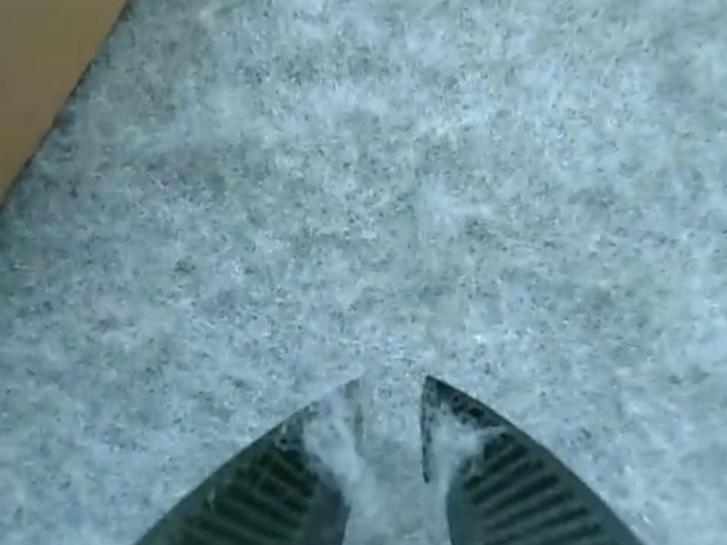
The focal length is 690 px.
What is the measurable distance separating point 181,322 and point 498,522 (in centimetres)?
7.4

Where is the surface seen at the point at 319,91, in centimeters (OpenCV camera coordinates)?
(-0.9, -3.6, 14.0)

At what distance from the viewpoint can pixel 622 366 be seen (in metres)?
0.130

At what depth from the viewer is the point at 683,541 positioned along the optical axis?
12.6 cm

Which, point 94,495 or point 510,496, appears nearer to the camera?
point 510,496

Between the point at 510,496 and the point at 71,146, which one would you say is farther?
the point at 71,146

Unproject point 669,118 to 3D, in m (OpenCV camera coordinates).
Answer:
(0.060, -0.030, 0.134)

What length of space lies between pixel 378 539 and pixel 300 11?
0.105 metres

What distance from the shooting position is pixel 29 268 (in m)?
0.141

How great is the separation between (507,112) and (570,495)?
75mm

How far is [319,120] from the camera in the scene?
0.458ft

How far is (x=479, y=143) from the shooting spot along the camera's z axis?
5.38 inches

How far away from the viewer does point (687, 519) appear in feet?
0.413

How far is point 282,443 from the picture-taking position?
10.9cm

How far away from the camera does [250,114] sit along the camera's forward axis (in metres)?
0.141

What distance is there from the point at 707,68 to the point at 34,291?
0.140 meters

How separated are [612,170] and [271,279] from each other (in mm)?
70

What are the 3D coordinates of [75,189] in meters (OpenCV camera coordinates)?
(-0.058, -0.017, 0.142)

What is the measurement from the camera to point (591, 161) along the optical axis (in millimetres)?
134

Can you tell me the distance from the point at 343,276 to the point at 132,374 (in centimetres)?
4.6

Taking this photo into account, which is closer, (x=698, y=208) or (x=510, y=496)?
(x=510, y=496)
